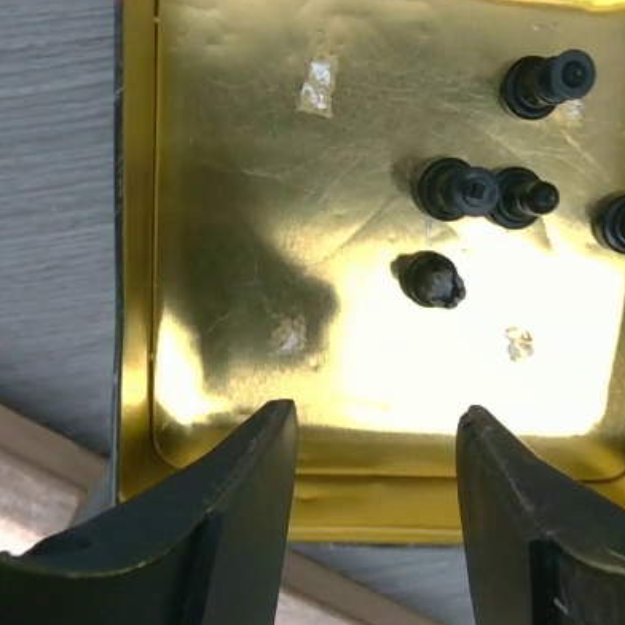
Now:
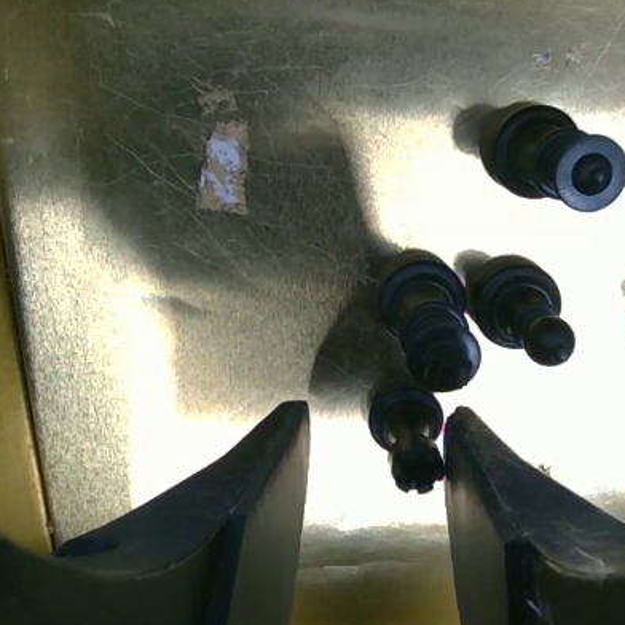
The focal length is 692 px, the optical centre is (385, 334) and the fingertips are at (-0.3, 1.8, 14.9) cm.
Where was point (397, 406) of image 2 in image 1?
[423, 266]
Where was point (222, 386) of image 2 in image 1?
[293, 241]
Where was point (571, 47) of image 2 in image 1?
[556, 21]
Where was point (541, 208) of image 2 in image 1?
[536, 129]
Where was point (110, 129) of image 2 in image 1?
[242, 50]
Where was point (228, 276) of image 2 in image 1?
[311, 162]
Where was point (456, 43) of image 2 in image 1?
[482, 15]
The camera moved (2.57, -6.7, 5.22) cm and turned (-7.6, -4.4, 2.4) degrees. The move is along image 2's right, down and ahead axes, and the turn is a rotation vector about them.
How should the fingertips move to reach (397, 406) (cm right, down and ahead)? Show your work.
In image 1: (423, 266)
Lens distortion: small
Without the rotation = (423, 266) rotated by (7.6, 4.4, -2.4) degrees = (473, 168)
Shift in y = 168 - 406 = -238 px
Pixels from centre = 168 - 334 = -166 px
Depth = (focal length · move down - pixels from centre · move ahead) / shift = (692 · (-6.7) - (-166) · 5.22) / (-238) = (-4636.4 - (-866.52)) / (-238) = -3769.88 / (-238) = 15.8 cm
Right of the camera = (x - centre x) · depth / focal length = (397 - 385) · 15.8 / 692 = 0.3 cm
Down from the camera = (y - centre y) · depth / focal length = (406 - 334) · 15.8 / 692 = 1.6 cm
From the fingertips = (right, down, depth) - fingertips = (0.3, 1.6, 15.8) - (-0.3, 1.8, 14.9) = (0.6, -0.2, 0.9) cm
Between the fingers? maybe
